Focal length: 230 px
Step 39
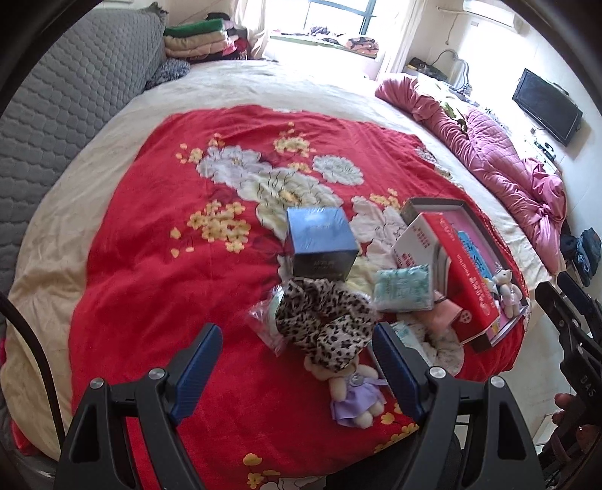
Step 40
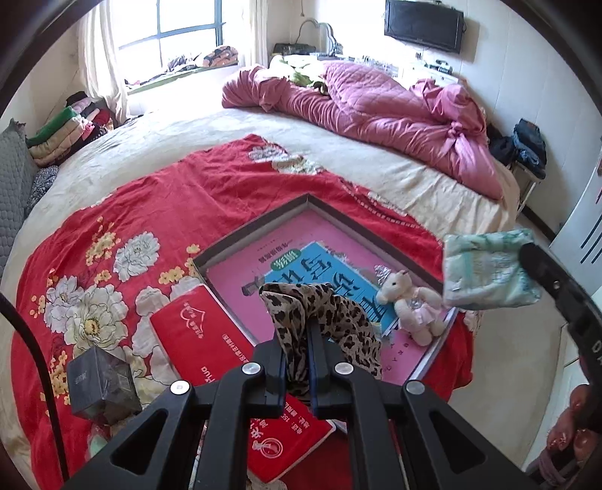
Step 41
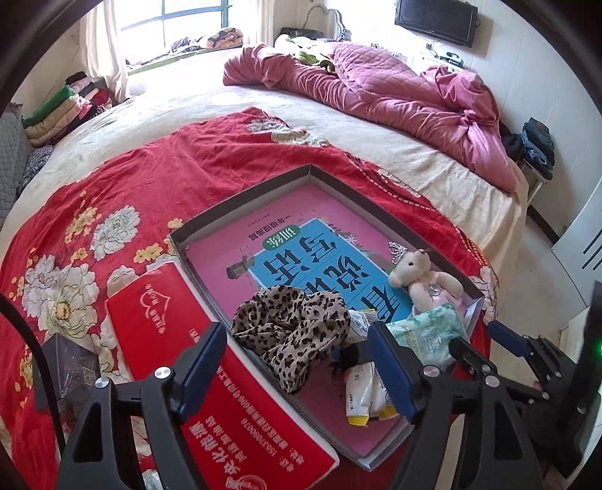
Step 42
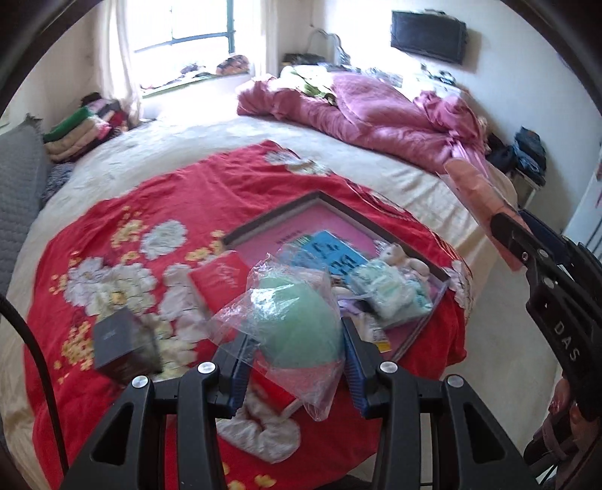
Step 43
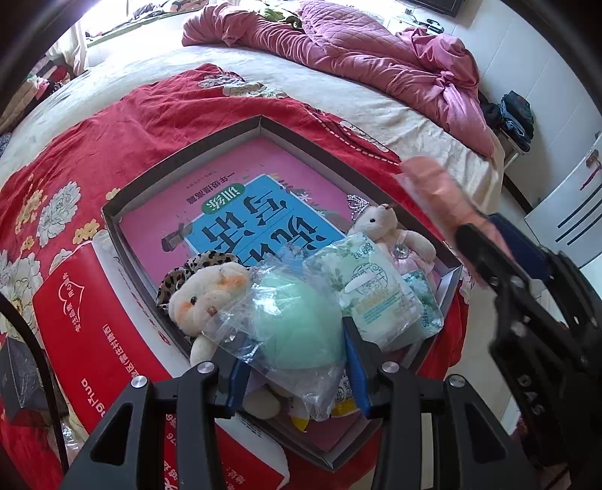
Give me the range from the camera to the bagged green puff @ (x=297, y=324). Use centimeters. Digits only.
9
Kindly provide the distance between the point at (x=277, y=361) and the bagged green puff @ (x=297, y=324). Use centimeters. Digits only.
2
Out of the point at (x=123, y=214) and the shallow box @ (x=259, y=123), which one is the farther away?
shallow box @ (x=259, y=123)
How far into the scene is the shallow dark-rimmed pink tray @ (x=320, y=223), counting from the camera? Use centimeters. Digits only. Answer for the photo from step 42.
43
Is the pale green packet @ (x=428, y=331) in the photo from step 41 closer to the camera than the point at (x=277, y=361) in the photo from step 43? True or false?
False.
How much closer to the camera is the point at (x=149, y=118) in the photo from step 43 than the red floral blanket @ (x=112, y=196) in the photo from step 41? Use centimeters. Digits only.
6
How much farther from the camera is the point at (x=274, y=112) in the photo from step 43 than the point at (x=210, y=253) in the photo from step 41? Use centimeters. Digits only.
4
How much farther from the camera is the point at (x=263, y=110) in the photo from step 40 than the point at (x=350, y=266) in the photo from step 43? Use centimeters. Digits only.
69
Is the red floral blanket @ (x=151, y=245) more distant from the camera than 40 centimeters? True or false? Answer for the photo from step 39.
False.
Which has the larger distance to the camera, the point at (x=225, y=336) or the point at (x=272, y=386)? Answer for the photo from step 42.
point at (x=272, y=386)
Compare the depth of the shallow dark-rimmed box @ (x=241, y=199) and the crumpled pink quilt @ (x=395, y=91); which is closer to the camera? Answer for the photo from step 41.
shallow dark-rimmed box
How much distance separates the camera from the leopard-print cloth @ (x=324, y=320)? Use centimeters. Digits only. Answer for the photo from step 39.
22
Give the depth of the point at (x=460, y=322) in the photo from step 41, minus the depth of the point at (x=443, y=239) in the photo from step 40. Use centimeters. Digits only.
-20
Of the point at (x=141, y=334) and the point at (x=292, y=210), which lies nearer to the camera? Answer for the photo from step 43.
point at (x=141, y=334)
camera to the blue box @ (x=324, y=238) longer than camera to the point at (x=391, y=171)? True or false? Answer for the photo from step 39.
False.
